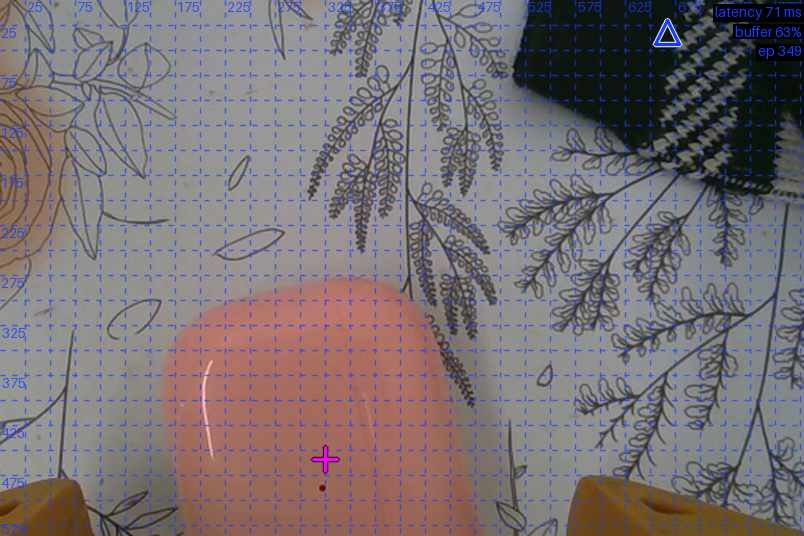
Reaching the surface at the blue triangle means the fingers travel 6.4 centimetres to the right, 6.6 centimetres up and 5.3 centimetres forward.
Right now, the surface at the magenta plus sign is 1.2 centimetres from the gripper tips.
